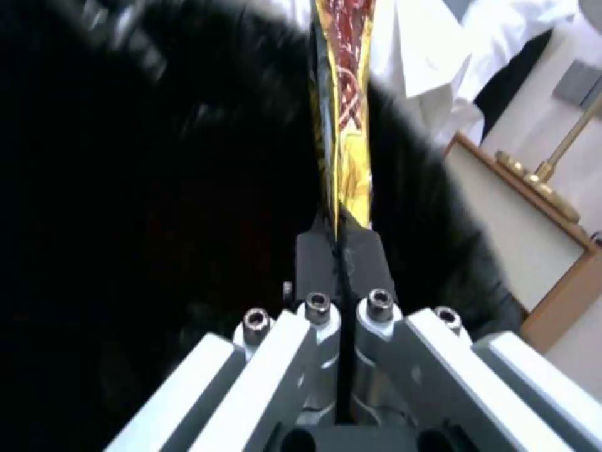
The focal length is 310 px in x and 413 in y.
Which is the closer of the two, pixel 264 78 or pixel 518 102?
pixel 264 78

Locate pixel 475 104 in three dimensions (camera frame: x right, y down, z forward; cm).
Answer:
(62.5, -32.6, 109.1)

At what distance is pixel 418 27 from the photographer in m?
0.661

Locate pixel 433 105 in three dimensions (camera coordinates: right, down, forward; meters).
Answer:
(0.317, -0.216, 0.732)

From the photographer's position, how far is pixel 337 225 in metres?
0.130

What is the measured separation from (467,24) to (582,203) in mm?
532

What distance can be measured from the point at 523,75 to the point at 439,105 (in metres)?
0.579

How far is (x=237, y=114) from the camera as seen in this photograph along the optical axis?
224 mm

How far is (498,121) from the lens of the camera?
3.657 ft

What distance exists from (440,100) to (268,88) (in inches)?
24.63

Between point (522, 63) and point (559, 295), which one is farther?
point (522, 63)

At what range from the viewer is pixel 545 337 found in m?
0.801

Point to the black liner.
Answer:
[157, 206]

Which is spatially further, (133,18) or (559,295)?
(559,295)

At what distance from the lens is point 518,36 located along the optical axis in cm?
99.1

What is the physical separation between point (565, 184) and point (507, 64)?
35.2cm

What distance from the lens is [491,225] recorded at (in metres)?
0.771

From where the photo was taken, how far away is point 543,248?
682 mm
